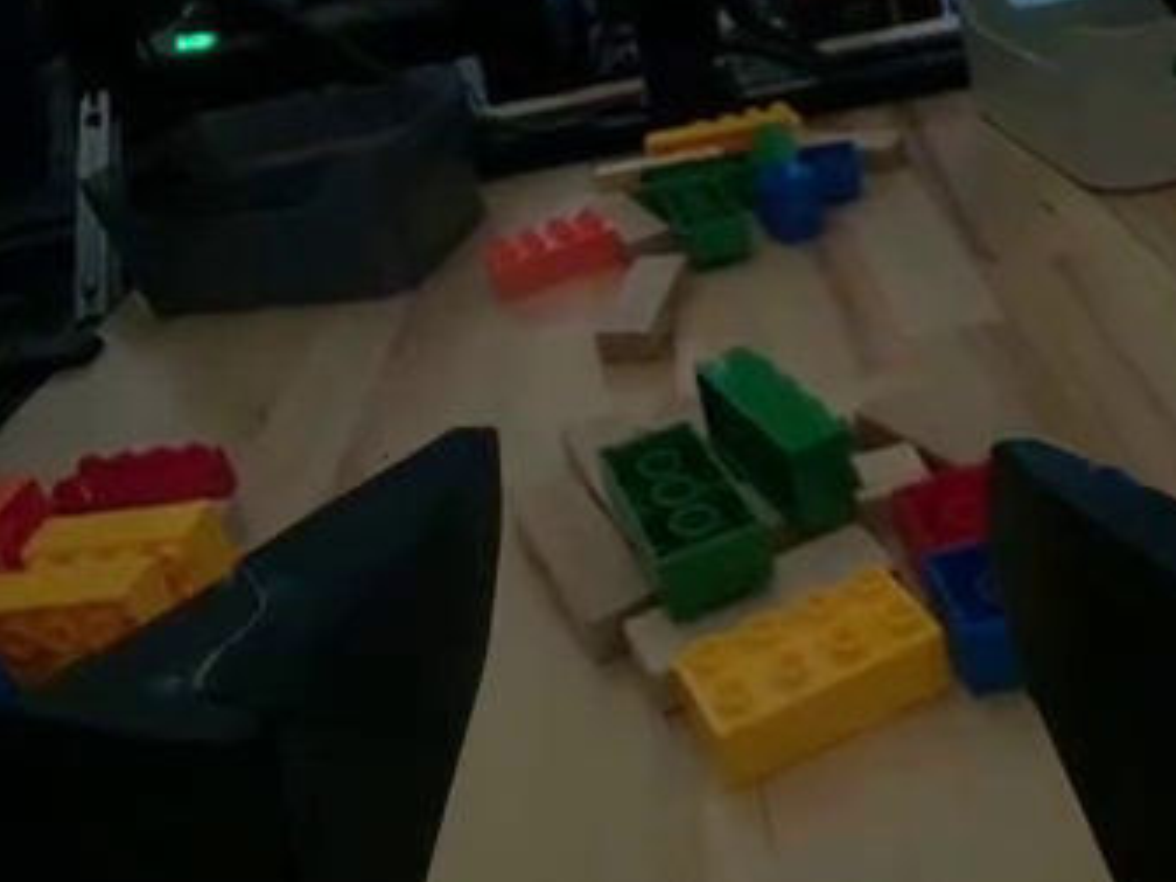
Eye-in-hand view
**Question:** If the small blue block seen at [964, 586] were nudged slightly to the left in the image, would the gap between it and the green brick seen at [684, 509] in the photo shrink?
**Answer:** yes

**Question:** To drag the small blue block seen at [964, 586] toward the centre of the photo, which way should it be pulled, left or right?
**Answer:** left

